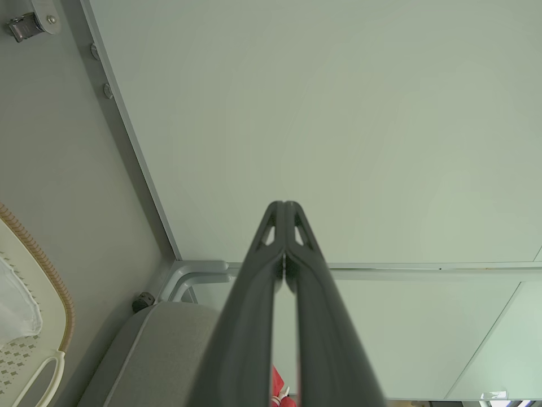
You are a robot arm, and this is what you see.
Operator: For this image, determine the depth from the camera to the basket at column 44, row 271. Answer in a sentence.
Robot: Its depth is about 39.1cm.
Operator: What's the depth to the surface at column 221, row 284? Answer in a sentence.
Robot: It's roughly 100.9cm from the lens.
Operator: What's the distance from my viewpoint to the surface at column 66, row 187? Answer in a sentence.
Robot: I'd estimate 58.9cm.
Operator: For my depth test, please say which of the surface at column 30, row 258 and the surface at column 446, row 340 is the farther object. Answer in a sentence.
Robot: The surface at column 446, row 340 is more distant.
